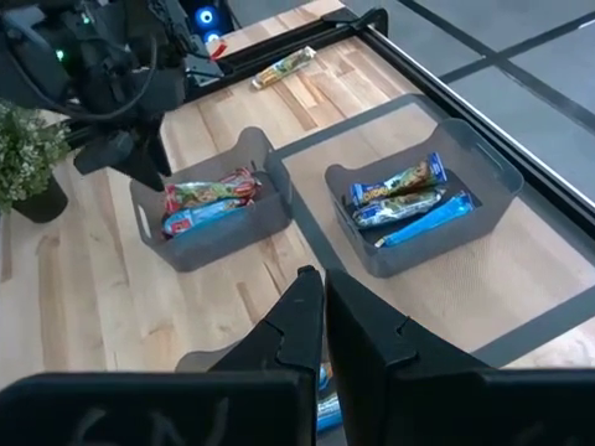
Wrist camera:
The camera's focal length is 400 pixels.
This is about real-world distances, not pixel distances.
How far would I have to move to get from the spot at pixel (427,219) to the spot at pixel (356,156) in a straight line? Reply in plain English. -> My estimate is 16.7 centimeters.
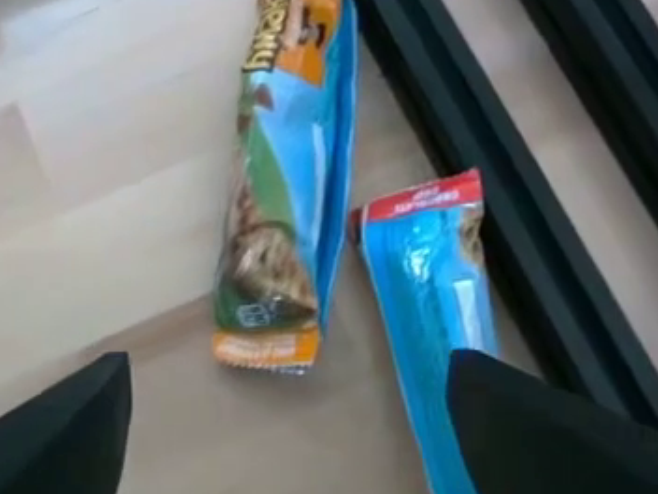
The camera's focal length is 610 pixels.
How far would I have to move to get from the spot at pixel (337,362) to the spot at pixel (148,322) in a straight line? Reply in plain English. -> My estimate is 5.9 centimeters.
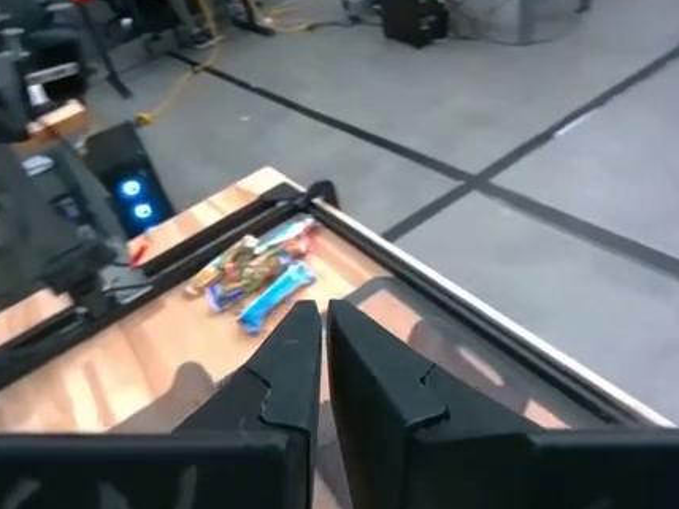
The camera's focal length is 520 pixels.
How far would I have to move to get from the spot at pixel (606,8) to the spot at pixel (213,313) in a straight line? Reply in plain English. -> My estimate is 368.9 centimeters.
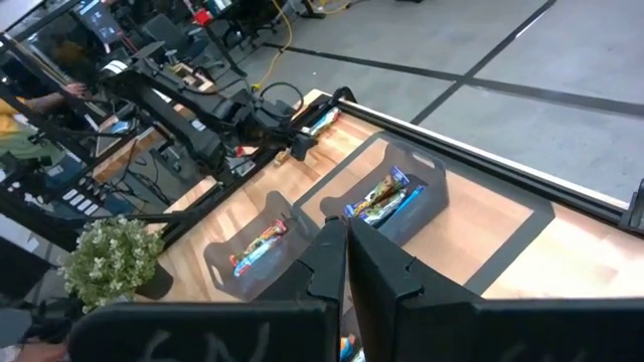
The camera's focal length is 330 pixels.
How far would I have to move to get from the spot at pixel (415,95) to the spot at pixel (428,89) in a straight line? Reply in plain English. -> My estimate is 9.4 centimeters.
